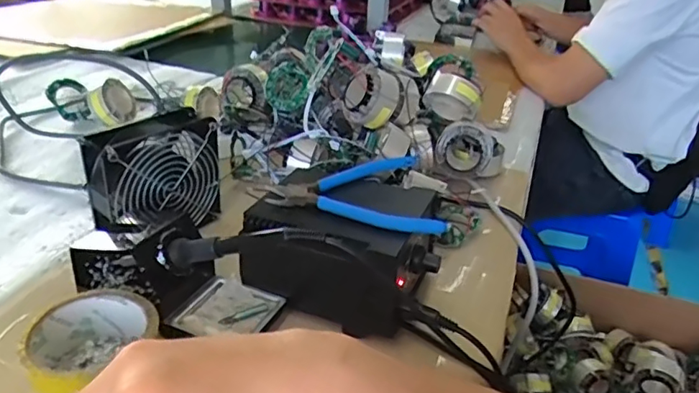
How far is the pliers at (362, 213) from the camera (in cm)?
46.1
